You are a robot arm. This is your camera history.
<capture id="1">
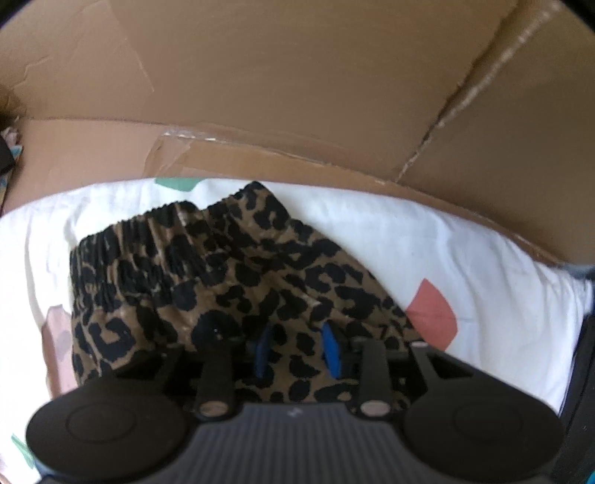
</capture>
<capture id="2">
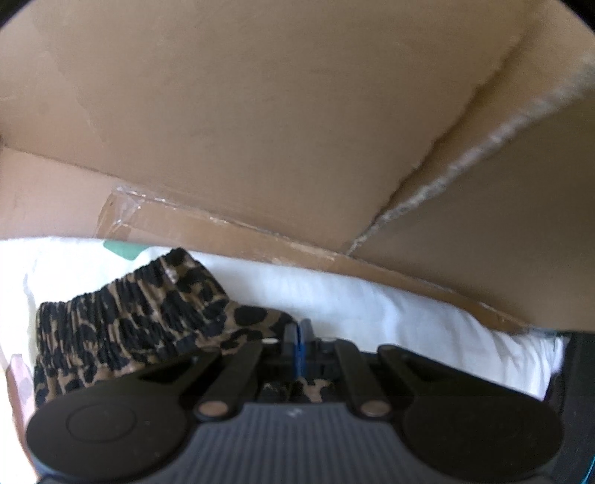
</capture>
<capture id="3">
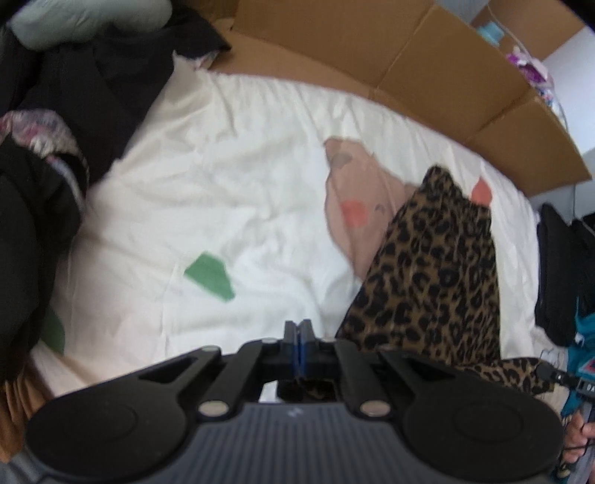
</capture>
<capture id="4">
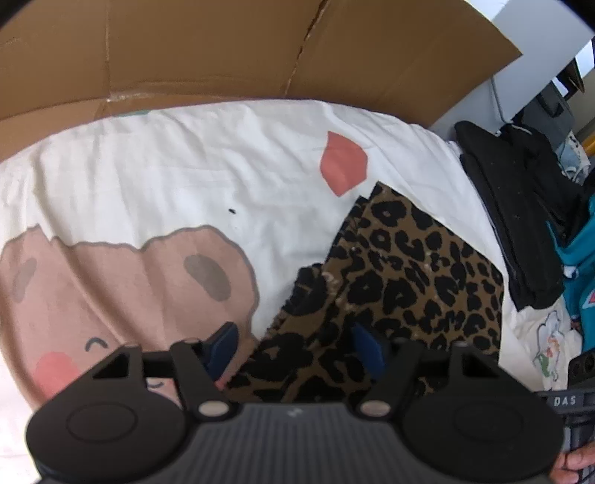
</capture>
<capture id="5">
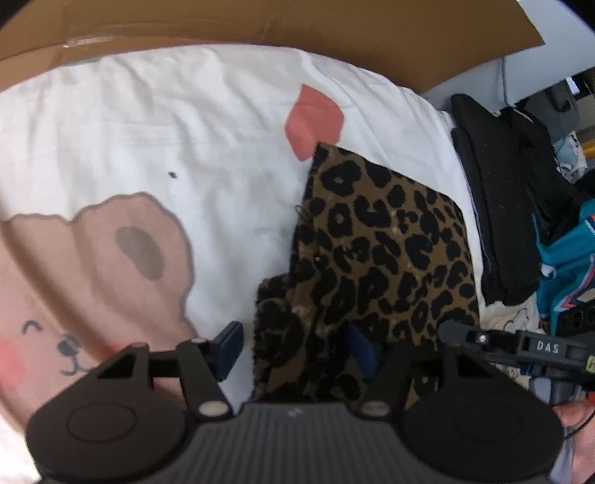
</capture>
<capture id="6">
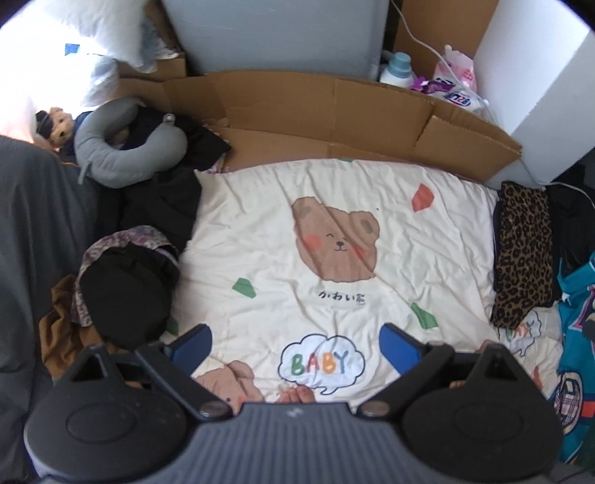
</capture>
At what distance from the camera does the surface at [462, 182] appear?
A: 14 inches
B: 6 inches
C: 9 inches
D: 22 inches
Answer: D
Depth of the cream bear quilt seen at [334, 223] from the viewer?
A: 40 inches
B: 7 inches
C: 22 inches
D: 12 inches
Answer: C
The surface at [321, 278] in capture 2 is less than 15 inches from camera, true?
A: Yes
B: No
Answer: A
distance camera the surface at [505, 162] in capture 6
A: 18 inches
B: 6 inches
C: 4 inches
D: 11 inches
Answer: A
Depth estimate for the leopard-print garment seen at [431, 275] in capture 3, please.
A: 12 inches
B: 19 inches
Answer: A
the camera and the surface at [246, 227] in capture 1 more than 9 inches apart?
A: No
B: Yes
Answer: A
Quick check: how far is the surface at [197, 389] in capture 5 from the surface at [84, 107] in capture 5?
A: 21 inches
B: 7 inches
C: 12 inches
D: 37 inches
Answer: B
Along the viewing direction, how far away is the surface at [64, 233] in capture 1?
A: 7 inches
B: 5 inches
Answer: A
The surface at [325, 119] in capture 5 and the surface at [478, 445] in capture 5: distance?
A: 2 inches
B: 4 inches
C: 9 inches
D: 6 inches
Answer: C
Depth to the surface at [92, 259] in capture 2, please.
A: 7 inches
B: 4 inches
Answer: A
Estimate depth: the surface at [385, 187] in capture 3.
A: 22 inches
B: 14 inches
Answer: B
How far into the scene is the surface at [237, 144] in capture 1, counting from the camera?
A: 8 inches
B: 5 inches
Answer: A
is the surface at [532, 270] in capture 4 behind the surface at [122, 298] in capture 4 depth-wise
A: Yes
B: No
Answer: A
